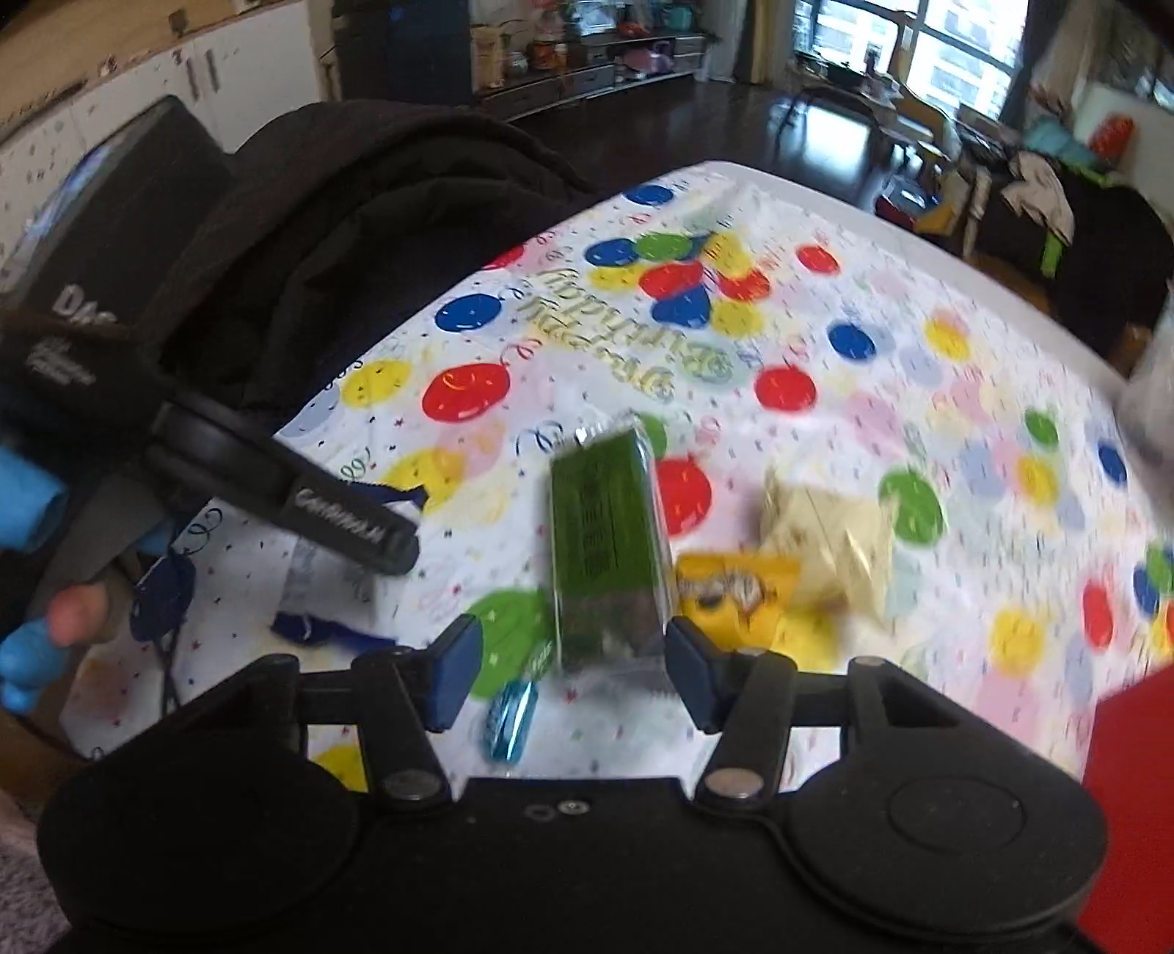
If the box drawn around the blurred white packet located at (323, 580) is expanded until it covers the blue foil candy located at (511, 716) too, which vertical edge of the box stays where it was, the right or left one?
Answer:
left
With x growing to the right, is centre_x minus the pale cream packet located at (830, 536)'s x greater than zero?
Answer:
no
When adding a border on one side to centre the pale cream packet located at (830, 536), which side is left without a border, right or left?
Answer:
left
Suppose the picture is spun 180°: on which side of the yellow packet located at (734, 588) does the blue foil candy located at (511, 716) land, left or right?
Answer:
right
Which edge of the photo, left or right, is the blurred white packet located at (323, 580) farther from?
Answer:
right
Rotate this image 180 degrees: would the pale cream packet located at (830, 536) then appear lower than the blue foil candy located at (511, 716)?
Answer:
yes
